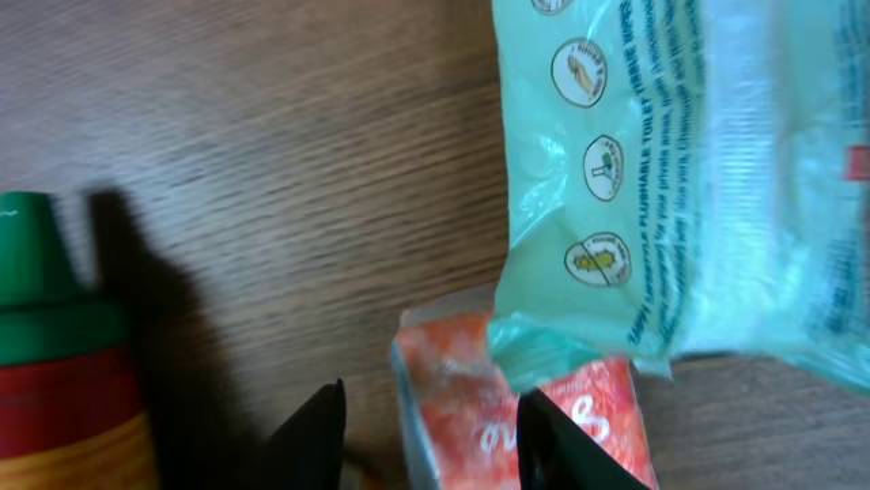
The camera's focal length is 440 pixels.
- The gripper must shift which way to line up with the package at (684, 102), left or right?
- Right
